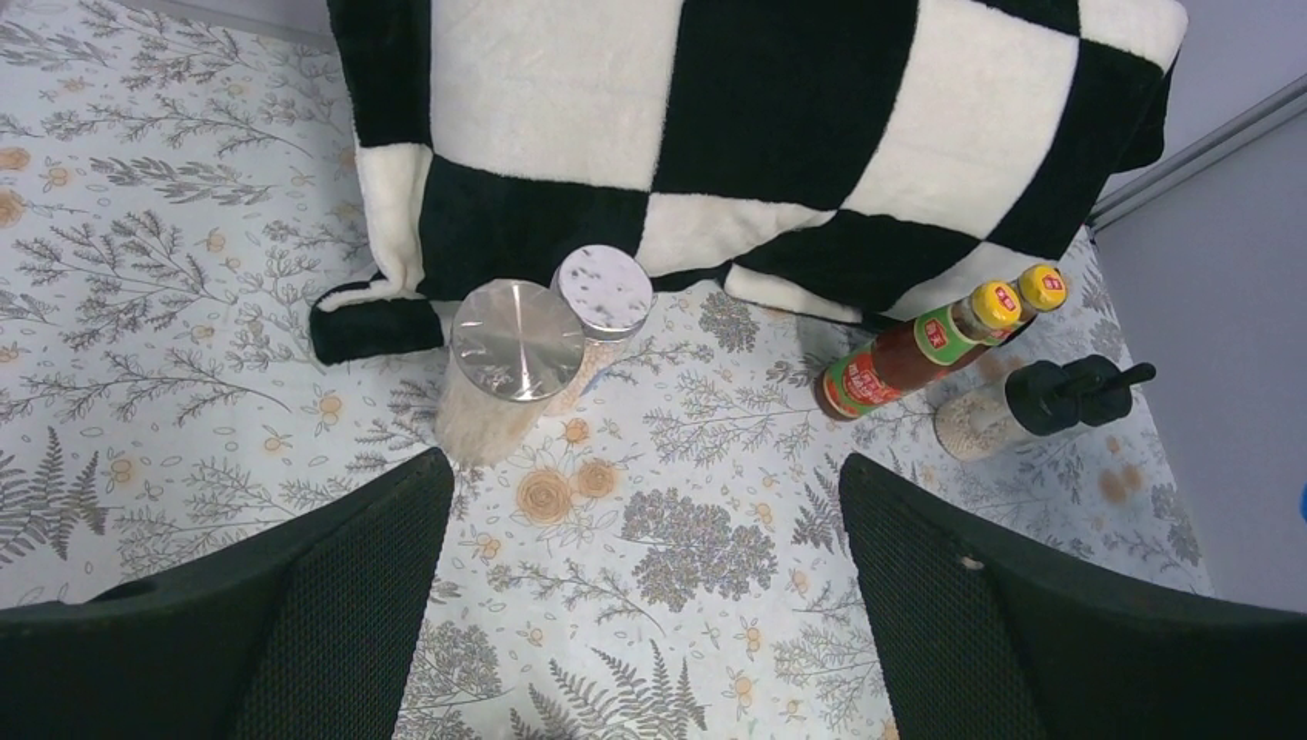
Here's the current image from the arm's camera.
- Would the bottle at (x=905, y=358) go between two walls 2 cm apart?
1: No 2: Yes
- 1
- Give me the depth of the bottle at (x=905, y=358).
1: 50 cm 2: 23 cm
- 1
